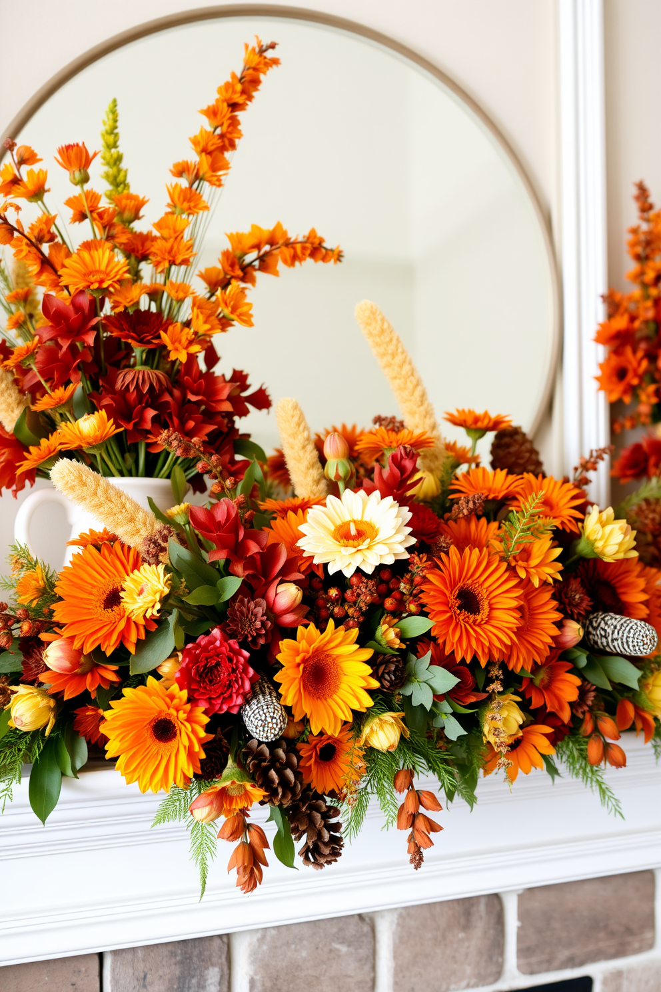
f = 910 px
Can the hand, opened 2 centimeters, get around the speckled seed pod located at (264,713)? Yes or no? No.
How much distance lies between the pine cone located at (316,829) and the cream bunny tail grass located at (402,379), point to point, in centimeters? Around 45 centimeters, point to point.
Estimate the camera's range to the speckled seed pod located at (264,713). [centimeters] Roughly 72 centimeters from the viewpoint.
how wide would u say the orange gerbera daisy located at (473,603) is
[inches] Probably around 4 inches.
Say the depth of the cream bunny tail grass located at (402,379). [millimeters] I'd say 938 millimeters.
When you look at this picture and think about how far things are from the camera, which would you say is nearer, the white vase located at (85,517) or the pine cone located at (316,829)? The pine cone is closer to the camera.
